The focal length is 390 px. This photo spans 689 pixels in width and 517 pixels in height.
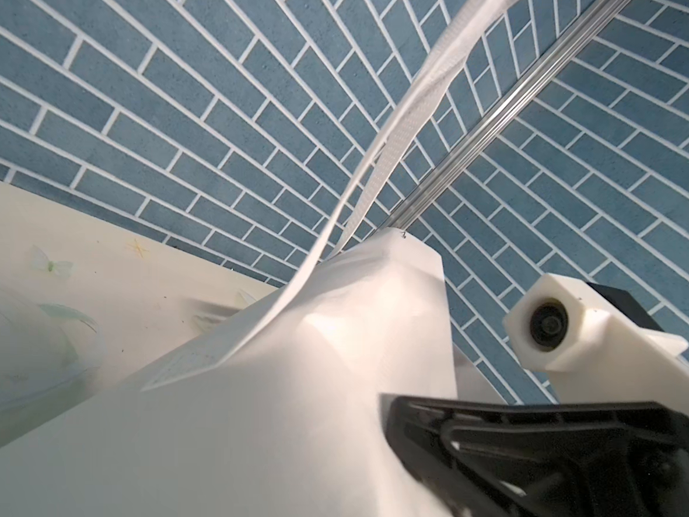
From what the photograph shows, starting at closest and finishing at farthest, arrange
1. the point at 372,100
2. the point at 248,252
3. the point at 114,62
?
1. the point at 114,62
2. the point at 372,100
3. the point at 248,252

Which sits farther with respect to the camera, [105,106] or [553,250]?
[553,250]

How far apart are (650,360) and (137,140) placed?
53.8 cm

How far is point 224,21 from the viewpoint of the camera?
0.47m

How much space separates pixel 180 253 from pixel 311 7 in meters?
0.36

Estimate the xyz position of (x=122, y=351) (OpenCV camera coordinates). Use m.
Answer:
(-0.226, 0.088, 0.365)

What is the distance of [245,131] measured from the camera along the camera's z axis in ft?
1.89

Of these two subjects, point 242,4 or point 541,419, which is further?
point 242,4

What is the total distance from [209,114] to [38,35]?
0.20 m

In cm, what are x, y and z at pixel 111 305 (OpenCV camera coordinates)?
(-25.7, 4.8, 39.8)

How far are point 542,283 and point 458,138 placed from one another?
0.75m

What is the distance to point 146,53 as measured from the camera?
439 mm

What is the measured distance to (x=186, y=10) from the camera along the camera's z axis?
0.44 metres

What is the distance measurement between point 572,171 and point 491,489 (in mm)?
823

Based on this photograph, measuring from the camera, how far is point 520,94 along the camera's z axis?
2.805ft

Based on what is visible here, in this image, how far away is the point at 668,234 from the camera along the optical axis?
2.293 ft

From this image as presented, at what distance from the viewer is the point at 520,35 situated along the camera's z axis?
30.54 inches

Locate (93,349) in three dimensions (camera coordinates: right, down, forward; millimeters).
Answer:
(-240, 81, 340)

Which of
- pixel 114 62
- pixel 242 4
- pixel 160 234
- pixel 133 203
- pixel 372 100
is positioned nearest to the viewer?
pixel 114 62

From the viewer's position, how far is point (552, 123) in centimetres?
83.9

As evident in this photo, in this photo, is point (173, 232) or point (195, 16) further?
point (173, 232)

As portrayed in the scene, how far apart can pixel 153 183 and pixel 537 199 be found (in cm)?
69.2

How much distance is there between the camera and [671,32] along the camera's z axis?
2.576ft
